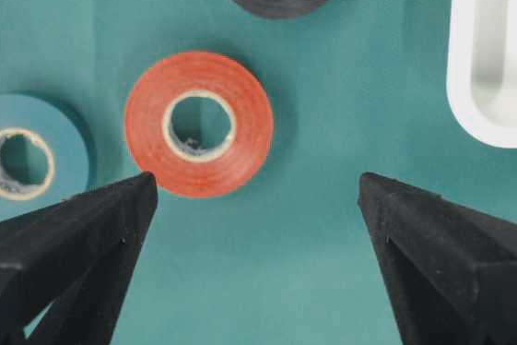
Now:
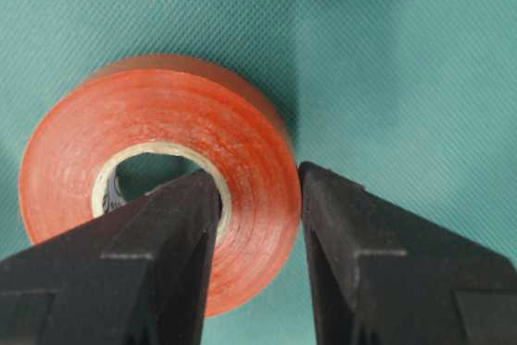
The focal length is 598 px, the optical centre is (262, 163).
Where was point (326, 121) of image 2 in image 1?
[292, 99]
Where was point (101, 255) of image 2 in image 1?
on the gripper
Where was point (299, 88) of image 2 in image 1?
[277, 80]
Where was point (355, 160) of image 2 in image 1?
[308, 124]
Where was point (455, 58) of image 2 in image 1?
[363, 67]
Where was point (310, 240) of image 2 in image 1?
on the gripper
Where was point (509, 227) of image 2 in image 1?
[397, 169]
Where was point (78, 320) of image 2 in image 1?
on the gripper
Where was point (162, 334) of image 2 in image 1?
on the gripper
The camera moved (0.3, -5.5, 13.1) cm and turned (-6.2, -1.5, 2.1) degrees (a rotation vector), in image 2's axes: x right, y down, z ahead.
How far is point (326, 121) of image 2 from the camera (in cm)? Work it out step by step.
Same point in image 1: (292, 99)
Lens distortion: small
Without the rotation = (292, 99) rotated by (6.2, 1.5, -2.1) degrees = (305, 31)
Shift in y = 31 − 121 = -90 px
Pixels from centre = 31 − 163 = -132 px
Depth = (focal length × move down − pixels from centre × move ahead) / shift = (598 × (-5.5) − (-132) × 13.1) / (-90) = (-3289 − (-1729.2)) / (-90) = -1559.8 / (-90) = 17.3 cm
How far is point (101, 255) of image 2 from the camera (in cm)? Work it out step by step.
Same point in image 1: it moves with the camera, so can't triangulate
Estimated depth ≈ 9.2 cm
